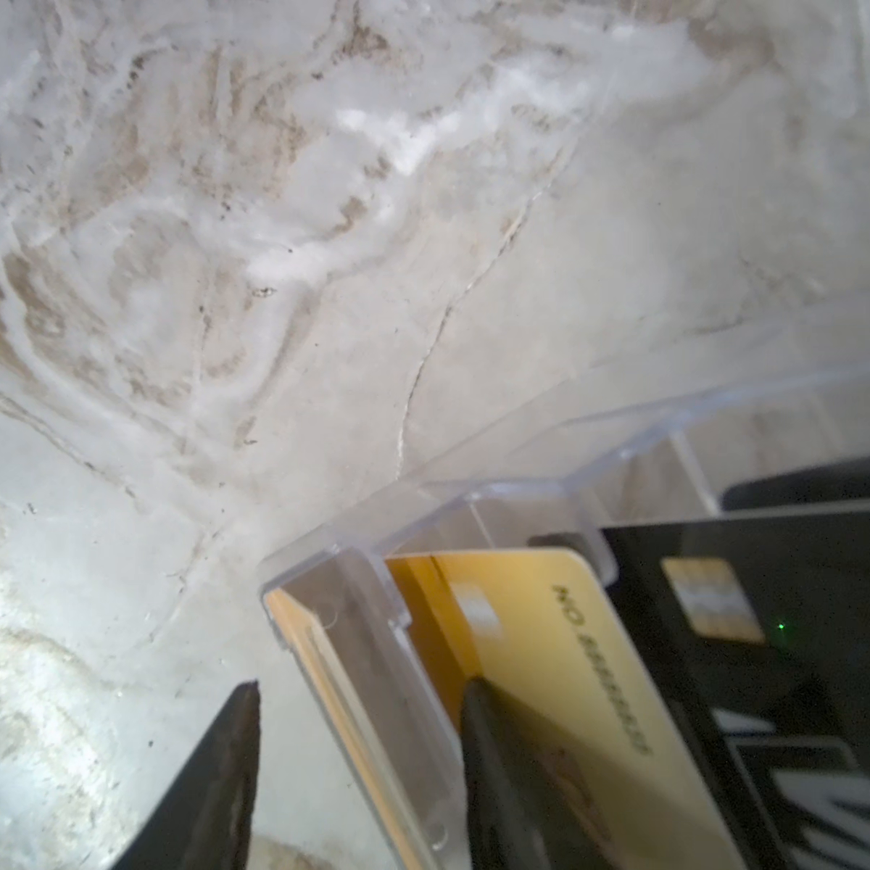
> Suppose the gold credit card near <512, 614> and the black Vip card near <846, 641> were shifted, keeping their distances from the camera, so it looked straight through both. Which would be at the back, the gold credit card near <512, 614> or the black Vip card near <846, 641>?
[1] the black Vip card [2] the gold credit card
[2]
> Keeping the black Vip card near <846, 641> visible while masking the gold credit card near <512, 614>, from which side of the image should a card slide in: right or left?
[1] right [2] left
[2]
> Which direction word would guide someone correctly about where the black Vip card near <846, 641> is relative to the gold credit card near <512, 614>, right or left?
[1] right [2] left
[1]
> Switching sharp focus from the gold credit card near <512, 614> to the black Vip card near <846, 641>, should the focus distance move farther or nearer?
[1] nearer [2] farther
[1]
